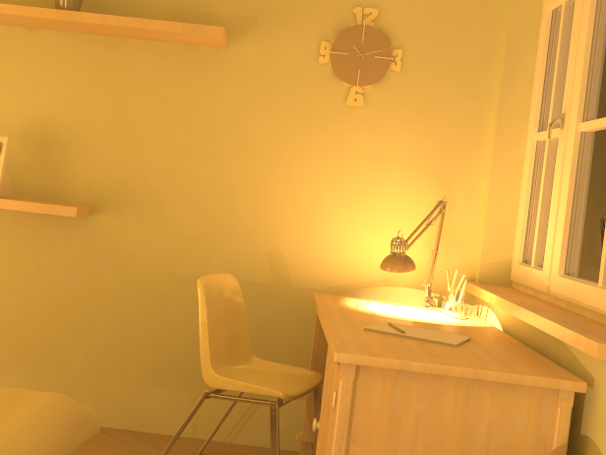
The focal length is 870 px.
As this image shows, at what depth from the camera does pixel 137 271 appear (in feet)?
12.6

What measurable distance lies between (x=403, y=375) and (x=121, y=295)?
1.79m

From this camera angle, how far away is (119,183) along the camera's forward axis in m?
3.83

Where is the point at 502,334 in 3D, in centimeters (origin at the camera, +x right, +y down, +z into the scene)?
(70, 38, 317)

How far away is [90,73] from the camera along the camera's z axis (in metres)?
3.81

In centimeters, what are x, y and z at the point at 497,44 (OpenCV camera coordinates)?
(84, -80, 386)

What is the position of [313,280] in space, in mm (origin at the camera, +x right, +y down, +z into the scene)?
(44, 232, 3878)

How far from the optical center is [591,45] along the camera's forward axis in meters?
3.19

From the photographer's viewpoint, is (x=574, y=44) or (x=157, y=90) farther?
(x=157, y=90)

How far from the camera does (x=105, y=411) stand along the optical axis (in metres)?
3.87

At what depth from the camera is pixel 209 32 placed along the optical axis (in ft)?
11.6

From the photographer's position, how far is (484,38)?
12.7 ft

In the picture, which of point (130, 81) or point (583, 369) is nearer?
point (583, 369)

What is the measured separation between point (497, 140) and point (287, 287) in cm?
111

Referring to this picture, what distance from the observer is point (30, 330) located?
3.85 meters

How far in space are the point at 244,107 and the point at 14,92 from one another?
1.03 meters

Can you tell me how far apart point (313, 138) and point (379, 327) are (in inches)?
47.7

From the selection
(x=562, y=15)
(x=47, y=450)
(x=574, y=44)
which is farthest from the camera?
(x=562, y=15)

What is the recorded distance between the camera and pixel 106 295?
3849mm

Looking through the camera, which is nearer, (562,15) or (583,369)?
(583,369)

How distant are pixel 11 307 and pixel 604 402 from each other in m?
2.56

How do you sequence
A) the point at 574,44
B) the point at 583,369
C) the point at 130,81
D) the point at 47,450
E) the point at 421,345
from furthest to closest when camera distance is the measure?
the point at 130,81 → the point at 574,44 → the point at 421,345 → the point at 583,369 → the point at 47,450

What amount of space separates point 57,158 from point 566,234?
7.04ft
